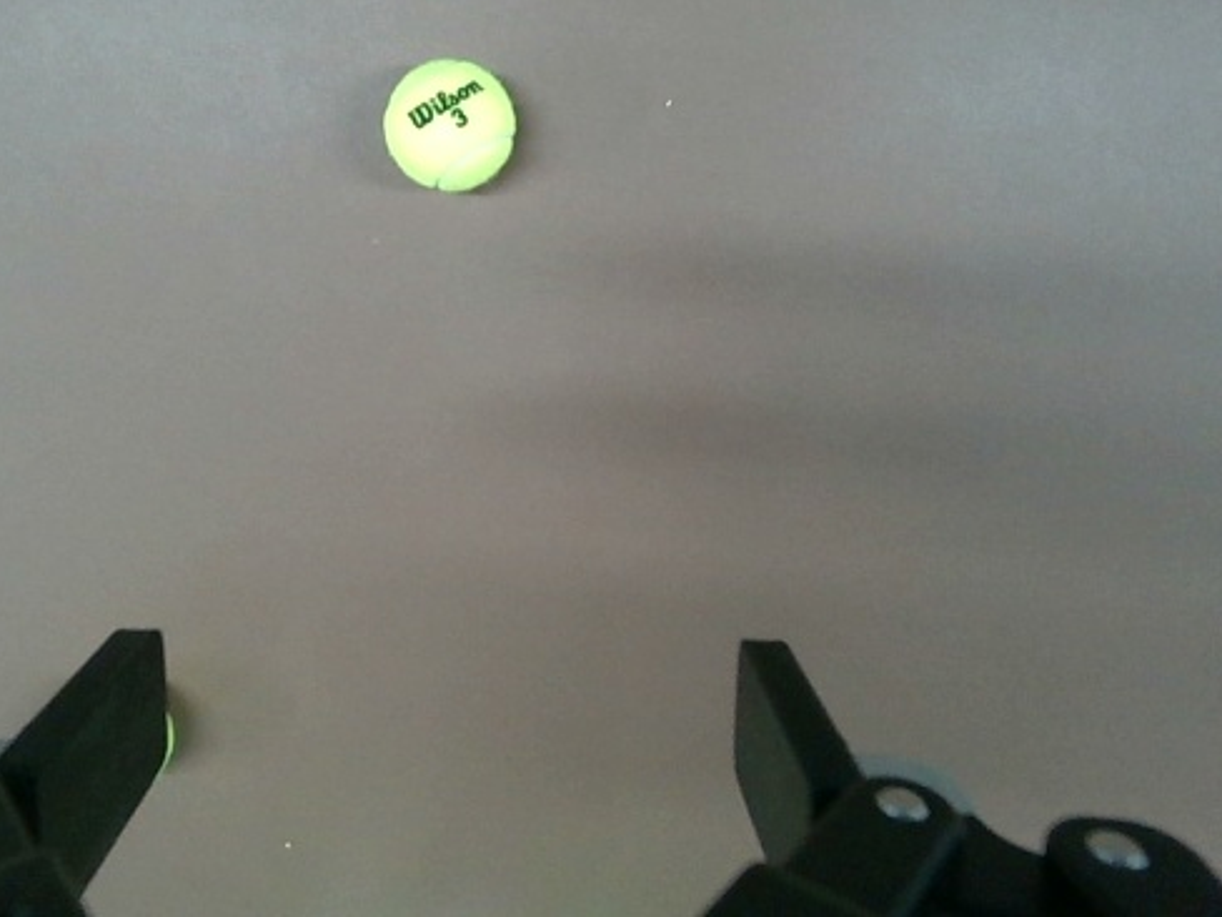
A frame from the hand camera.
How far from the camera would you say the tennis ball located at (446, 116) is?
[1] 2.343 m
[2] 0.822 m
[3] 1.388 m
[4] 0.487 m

[4] 0.487 m

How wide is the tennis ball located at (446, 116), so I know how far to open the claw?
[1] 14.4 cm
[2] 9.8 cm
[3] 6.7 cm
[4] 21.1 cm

[3] 6.7 cm

